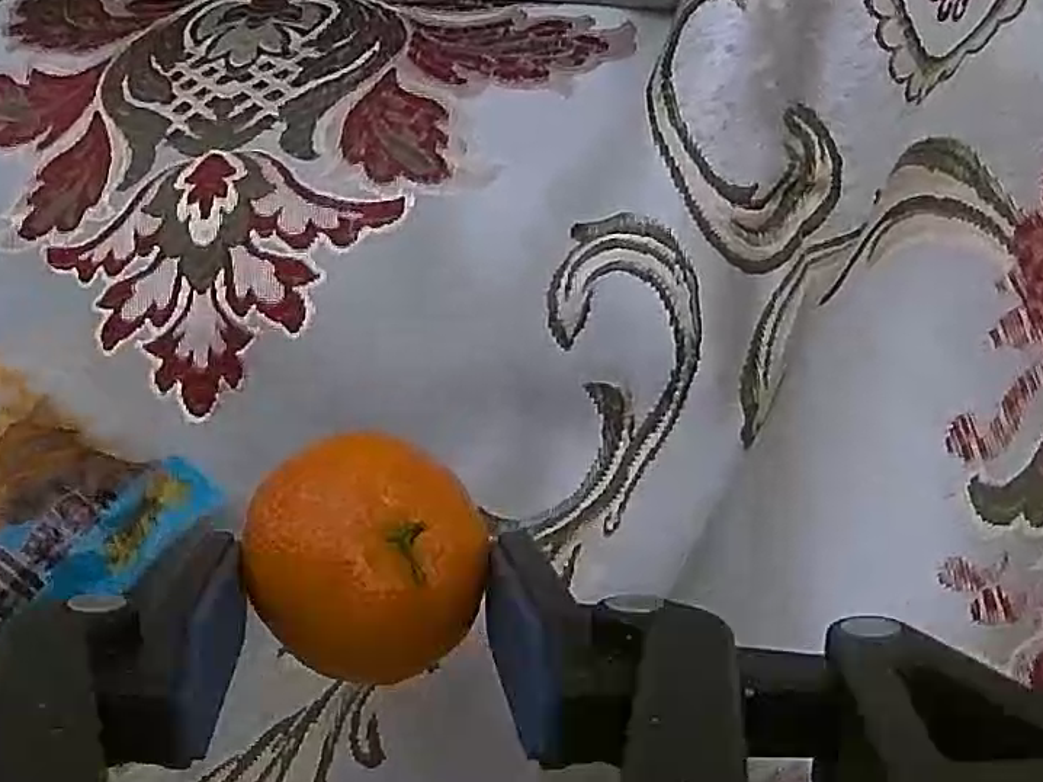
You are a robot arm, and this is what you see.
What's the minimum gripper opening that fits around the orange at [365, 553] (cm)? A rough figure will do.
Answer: roughly 3 cm
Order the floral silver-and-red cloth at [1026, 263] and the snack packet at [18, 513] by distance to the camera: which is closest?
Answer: The floral silver-and-red cloth is in front.
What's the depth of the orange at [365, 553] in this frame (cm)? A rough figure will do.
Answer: I'd estimate 13 cm.
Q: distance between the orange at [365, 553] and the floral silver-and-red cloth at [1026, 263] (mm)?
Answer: Approximately 106 mm.
